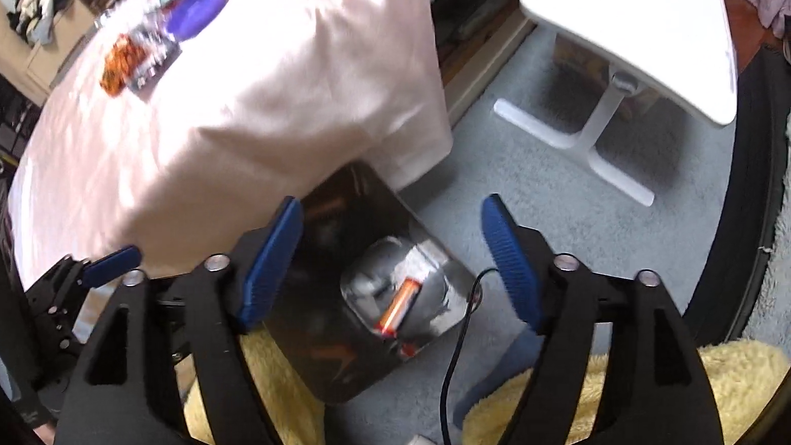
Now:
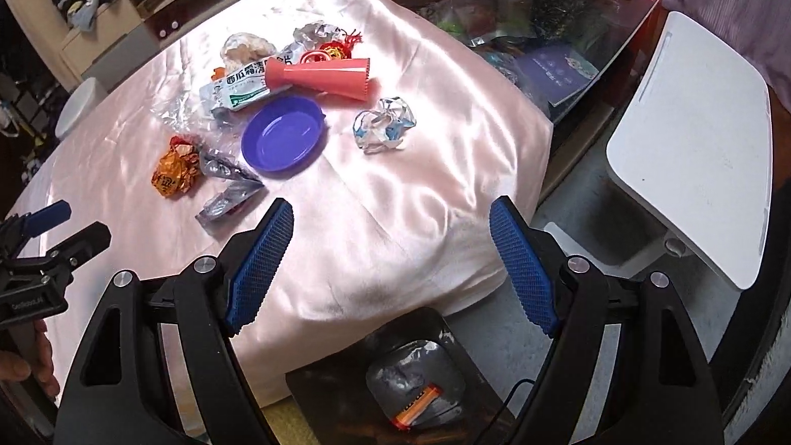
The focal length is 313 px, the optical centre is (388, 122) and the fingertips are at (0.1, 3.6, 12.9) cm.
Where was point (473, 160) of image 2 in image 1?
out of view
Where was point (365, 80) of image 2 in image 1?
out of view
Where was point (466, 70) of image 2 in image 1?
out of view
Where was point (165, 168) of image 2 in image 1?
[108, 64]
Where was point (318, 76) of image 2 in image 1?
out of view
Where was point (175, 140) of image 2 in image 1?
[117, 40]
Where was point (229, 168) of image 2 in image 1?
[155, 39]
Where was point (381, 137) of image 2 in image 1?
out of view
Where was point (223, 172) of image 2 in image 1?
[148, 38]
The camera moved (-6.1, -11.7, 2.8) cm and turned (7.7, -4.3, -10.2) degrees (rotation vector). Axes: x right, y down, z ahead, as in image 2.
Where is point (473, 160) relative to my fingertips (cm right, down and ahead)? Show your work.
Match in image 1: out of view, so can't triangulate
Estimated depth ≈ 21.2 cm
Right of the camera = (x − centre x) × depth / focal length = (473 − 388) × 21.2 / 313 = 5.8 cm
Down from the camera = (y − centre y) × depth / focal length = (160 − 122) × 21.2 / 313 = 2.6 cm
Offset = (right, down, depth) − fingertips = (5.8, 2.6, 21.2) − (0.1, 3.6, 12.9) = (5.7, -1.0, 8.3) cm
Is that point where the fingertips would close? no
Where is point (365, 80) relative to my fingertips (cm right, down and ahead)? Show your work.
Match in image 1: out of view, so can't triangulate
Estimated depth ≈ 25.0 cm
Right of the camera = (x − centre x) × depth / focal length = (365 − 388) × 25.0 / 313 = -1.8 cm
Down from the camera = (y − centre y) × depth / focal length = (80 − 122) × 25.0 / 313 = -3.4 cm
Offset = (right, down, depth) − fingertips = (-1.8, -3.4, 25.0) − (0.1, 3.6, 12.9) = (-1.9, -7.0, 12.1) cm
Is that point where the fingertips would close? no
